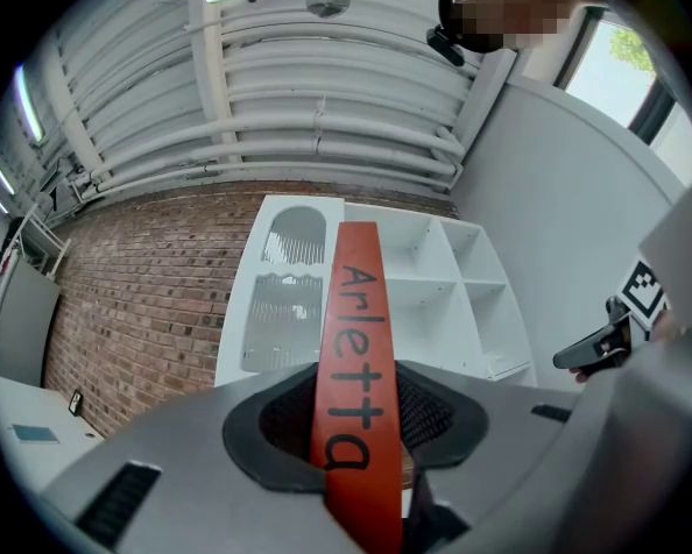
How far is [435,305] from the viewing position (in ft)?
2.122

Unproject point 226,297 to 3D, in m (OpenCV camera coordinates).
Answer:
(-0.546, 0.091, 0.719)

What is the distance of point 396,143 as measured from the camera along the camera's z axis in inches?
46.07

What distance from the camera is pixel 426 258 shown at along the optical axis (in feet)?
2.394

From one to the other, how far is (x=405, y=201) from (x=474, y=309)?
2.908 ft

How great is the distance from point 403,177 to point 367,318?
4.395 ft

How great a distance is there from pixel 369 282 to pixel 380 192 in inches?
50.97

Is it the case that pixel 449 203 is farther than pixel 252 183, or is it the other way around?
pixel 449 203

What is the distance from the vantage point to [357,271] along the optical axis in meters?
0.127

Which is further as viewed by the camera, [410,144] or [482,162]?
[410,144]

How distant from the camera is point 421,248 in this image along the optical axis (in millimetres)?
780

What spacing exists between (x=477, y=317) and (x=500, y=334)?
153 mm

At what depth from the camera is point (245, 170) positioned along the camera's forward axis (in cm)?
114.9

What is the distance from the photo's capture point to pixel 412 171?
3.864 ft

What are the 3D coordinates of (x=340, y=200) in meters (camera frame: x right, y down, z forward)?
(-0.021, -0.284, 0.624)

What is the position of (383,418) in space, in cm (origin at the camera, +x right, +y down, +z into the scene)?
(1.9, 7.3, 7.4)

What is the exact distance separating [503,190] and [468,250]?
0.541 meters

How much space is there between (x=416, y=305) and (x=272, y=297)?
1.892ft

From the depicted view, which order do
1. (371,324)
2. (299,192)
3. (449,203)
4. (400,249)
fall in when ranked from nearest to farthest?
1. (371,324)
2. (400,249)
3. (299,192)
4. (449,203)

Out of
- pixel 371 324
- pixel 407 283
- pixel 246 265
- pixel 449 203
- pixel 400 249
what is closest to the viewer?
pixel 371 324

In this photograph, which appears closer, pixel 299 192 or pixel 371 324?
pixel 371 324

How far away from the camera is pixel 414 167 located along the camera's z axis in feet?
3.406

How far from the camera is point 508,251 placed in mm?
804
